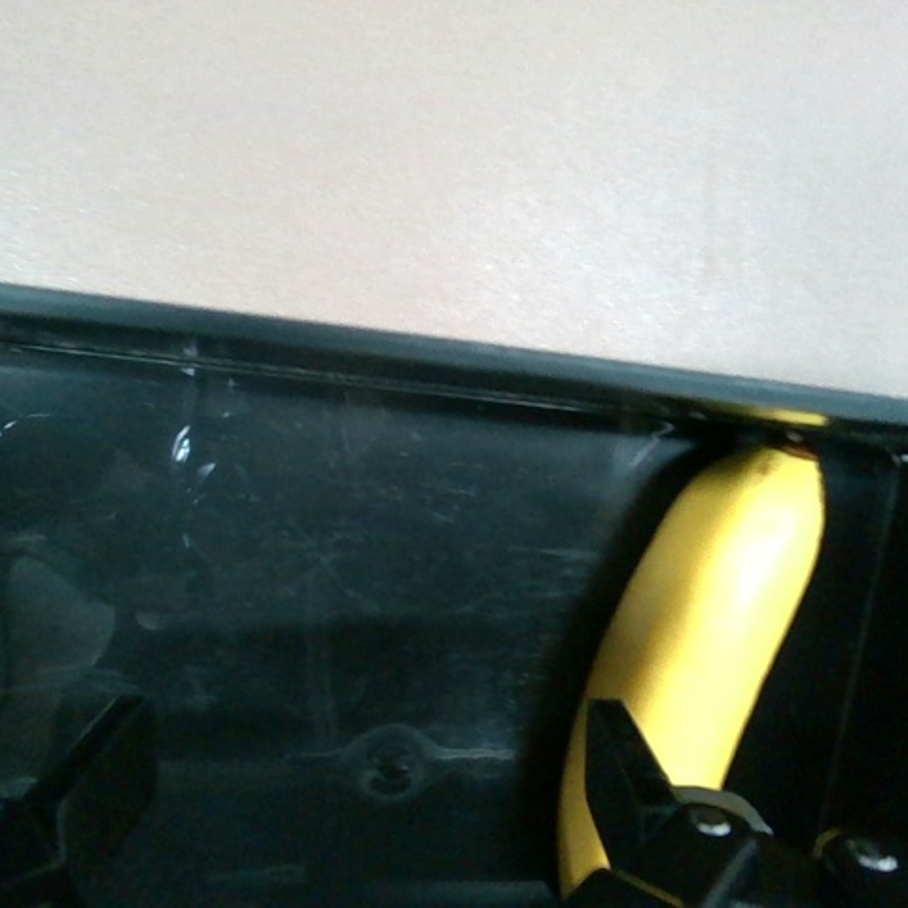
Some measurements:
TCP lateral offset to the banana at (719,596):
Right 88 millimetres.
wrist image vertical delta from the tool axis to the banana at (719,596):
Up 26 millimetres.
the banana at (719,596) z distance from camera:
187 millimetres.
